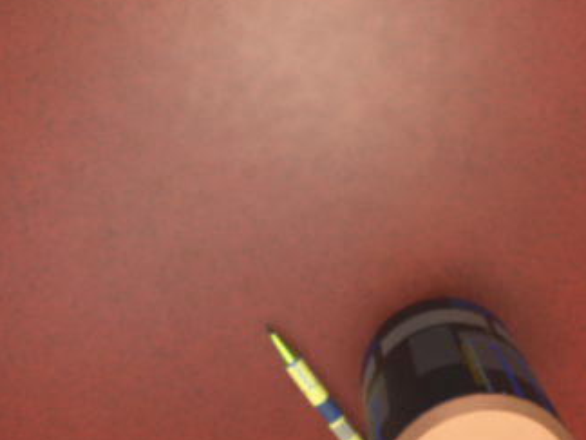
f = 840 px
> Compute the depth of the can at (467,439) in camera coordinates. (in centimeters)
28.3 centimeters from the camera.
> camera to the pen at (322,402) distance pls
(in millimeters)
392 millimeters from the camera.
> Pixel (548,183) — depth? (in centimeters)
Estimated at 37.3 centimeters.
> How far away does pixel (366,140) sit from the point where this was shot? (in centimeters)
About 37.1 centimeters.
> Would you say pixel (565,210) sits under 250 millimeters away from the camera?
nope
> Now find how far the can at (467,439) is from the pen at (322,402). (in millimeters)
roughly 118 millimeters
